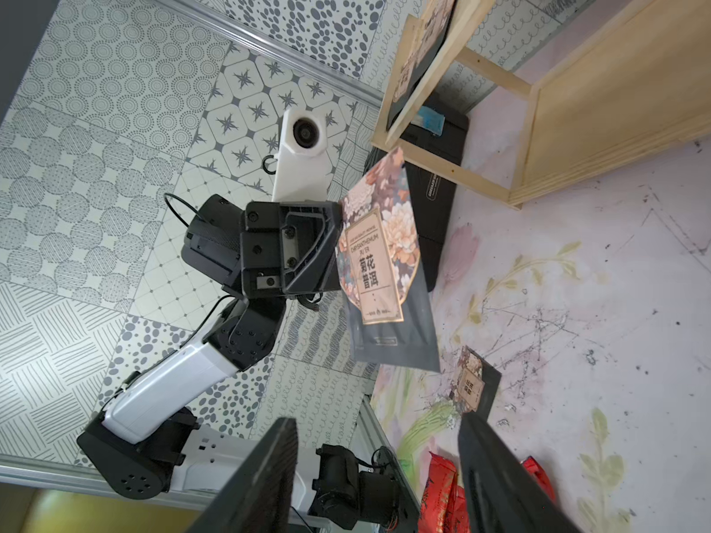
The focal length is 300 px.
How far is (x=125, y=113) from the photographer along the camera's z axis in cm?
70.3

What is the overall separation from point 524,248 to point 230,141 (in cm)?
69.5

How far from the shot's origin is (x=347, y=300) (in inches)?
7.05

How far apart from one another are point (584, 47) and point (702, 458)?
39.8 centimetres

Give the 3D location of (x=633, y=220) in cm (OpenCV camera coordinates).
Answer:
(25.4, -3.9, 25.5)

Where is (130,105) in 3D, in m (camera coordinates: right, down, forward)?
(-0.507, -0.341, 0.705)

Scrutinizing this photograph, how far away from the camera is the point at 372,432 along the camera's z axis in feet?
2.278

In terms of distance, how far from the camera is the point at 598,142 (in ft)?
0.951

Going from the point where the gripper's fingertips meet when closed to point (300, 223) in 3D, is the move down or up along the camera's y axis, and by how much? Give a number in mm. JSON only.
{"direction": "up", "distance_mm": 79}

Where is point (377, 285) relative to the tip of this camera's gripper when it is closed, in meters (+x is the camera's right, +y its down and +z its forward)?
(0.004, -0.040, 0.050)

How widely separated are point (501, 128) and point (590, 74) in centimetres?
20.0

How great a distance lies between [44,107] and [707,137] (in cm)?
107.0

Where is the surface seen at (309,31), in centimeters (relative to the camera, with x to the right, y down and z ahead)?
(-10.1, -49.7, 67.5)

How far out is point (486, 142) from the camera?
1.829ft

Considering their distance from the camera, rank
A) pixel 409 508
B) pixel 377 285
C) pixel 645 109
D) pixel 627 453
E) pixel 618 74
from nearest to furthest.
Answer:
pixel 377 285, pixel 627 453, pixel 645 109, pixel 618 74, pixel 409 508

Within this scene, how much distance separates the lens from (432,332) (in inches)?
4.58

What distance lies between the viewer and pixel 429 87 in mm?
253

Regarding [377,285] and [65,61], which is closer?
[377,285]

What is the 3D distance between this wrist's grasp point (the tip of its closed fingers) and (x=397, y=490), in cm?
49.9

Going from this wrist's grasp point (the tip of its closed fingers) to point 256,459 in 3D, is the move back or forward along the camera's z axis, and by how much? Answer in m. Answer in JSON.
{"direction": "back", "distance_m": 0.019}

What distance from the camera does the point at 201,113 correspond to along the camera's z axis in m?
0.735

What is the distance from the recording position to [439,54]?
0.770ft

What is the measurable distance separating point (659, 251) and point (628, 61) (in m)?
0.191

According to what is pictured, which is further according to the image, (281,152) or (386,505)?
(386,505)

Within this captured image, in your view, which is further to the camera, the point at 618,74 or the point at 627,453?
the point at 618,74

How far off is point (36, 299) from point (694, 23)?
3.561ft

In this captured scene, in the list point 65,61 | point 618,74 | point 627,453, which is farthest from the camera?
point 65,61
